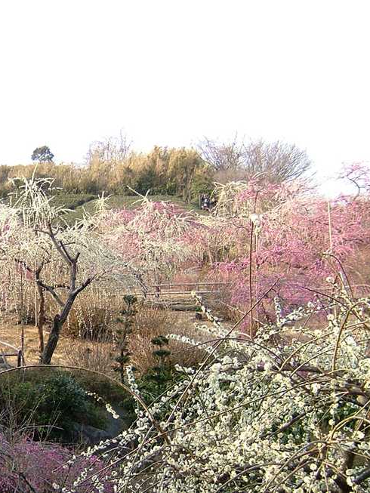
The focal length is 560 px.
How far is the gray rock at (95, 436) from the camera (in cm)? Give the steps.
Edges: (74, 431), (111, 437)
Physical span ≈ 36.4 cm
Apparent span = √((111 - 74)² + (437 - 431)²) = 37 px
Distance = focal length × physical span / apparent span = 560 × 36.4 / 37 = 550.9 cm
